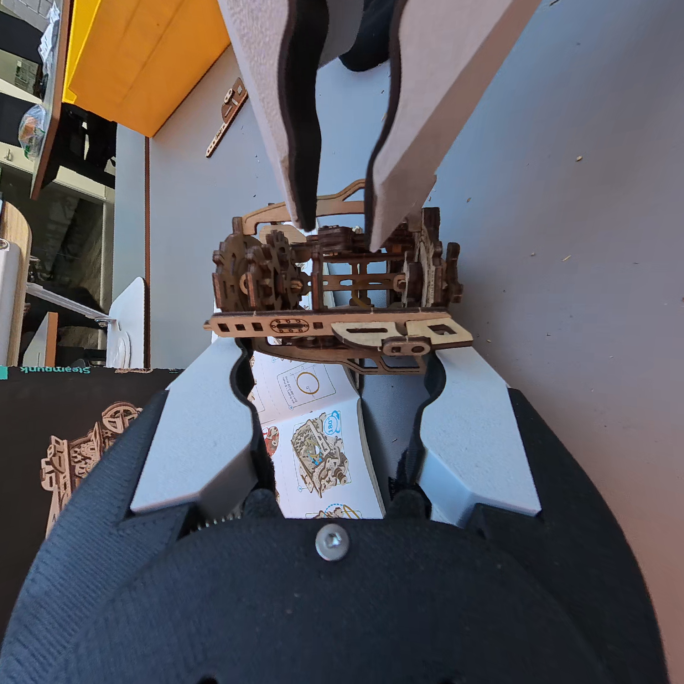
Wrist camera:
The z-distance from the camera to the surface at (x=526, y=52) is 14 cm.
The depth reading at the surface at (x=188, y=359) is 32 cm.
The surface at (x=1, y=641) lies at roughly 18 cm from the camera.
